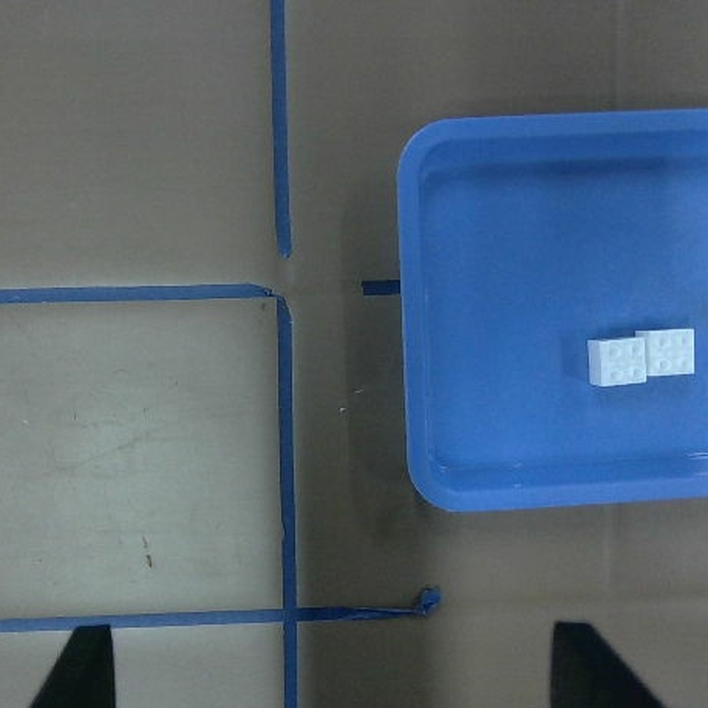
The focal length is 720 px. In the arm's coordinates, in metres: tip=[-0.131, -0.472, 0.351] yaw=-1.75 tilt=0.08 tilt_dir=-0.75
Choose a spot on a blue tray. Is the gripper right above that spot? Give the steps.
Blue tray: at (557, 232)
Going straight down, the gripper lands at: (281, 430)
Gap right in the image: about 0.199 m
Gap up in the image: about 0.138 m
Image right, in the arm's axes = (cos(yaw), sin(yaw)) = (cos(-1.75), sin(-1.75)) = (-0.178, -0.984)
Image up, in the arm's axes = (-sin(yaw), cos(yaw)) = (0.984, -0.178)
Move = gap right * image right + gap up * image up = 0.199 * (-0.178, -0.984) + 0.138 * (0.984, -0.178) = (0.100, -0.220) m
New position = tip + move = (-0.131, -0.472) + (0.100, -0.220) = (-0.031, -0.692) m
Distance to move = sqrt(0.100^2 + (-0.220)^2) = 0.242 m
Lined up (within 0.02 m)? 0.242 >= 0.02, so no
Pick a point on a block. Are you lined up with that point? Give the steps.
Block: at (619, 362)
Going straight down, the gripper lands at: (281, 430)
Gap right in the image: about 0.236 m
Gap up in the image: about 0.045 m
Image right, in the arm's axes = (cos(yaw), sin(yaw)) = (cos(-1.75), sin(-1.75)) = (-0.178, -0.984)
Image up, in the arm's axes = (-sin(yaw), cos(yaw)) = (0.984, -0.178)
Move = gap right * image right + gap up * image up = 0.236 * (-0.178, -0.984) + 0.045 * (0.984, -0.178) = (0.002, -0.240) m
New position = tip + move = (-0.131, -0.472) + (0.002, -0.240) = (-0.129, -0.712) m
Distance to move = sqrt(0.002^2 + (-0.240)^2) = 0.240 m
Lined up (within 0.02 m)? 0.240 >= 0.02, so no
